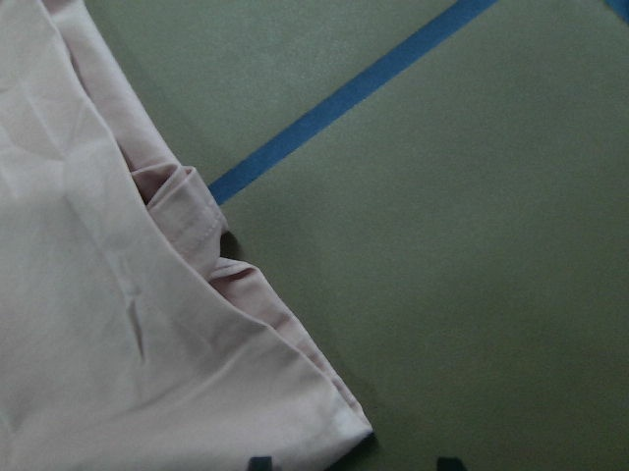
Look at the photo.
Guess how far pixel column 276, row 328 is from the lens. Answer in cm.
about 17.1 centimetres
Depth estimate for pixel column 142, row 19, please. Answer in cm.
about 20.6 centimetres
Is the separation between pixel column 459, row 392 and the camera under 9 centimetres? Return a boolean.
false
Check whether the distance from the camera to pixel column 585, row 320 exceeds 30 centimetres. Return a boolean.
false
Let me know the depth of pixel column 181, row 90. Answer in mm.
about 197 millimetres
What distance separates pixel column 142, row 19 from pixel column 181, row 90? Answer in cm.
about 4.2 centimetres
